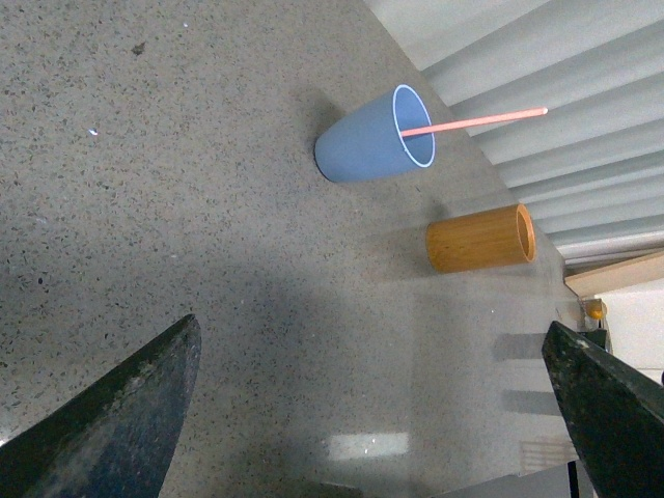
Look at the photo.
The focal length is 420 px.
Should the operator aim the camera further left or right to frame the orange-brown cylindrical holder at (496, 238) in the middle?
right
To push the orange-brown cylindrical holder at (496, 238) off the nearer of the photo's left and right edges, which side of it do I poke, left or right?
left
